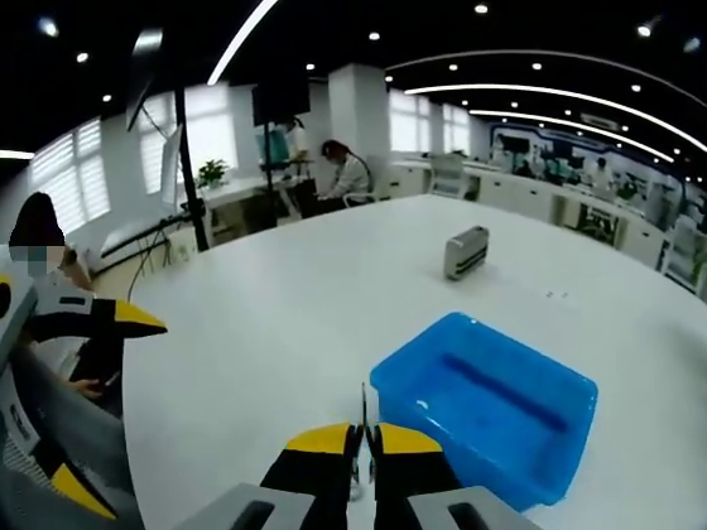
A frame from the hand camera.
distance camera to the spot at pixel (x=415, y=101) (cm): 486
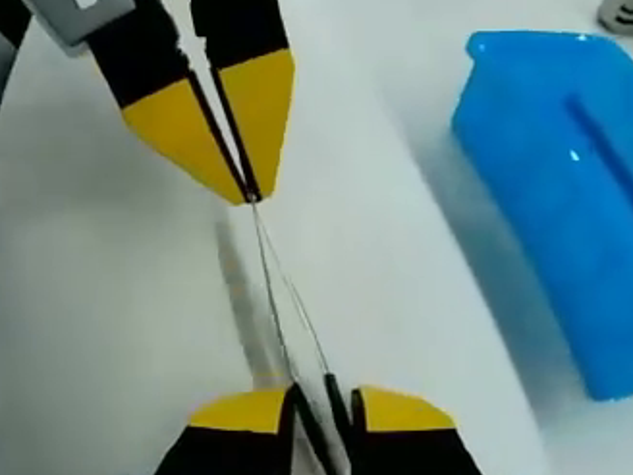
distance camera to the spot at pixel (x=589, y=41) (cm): 17
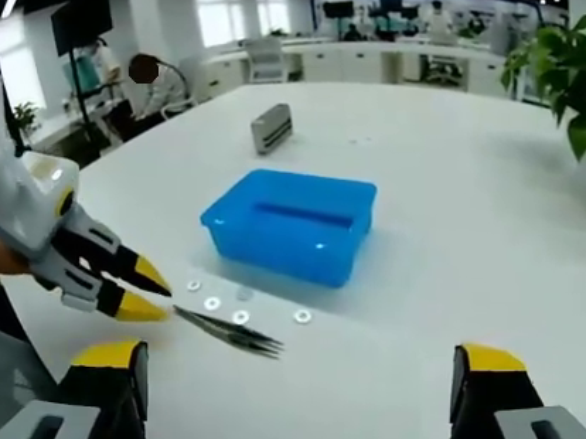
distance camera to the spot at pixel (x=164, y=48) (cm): 331
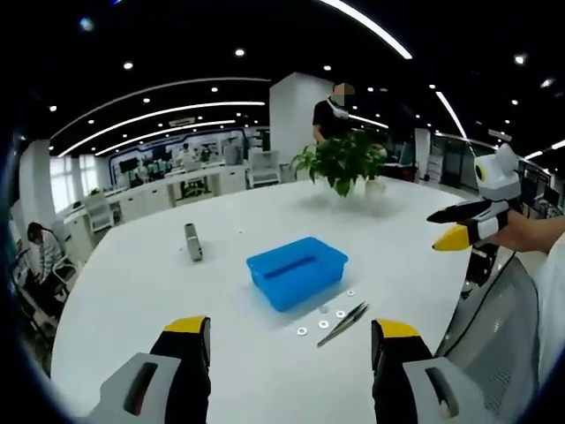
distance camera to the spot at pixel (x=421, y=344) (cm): 6
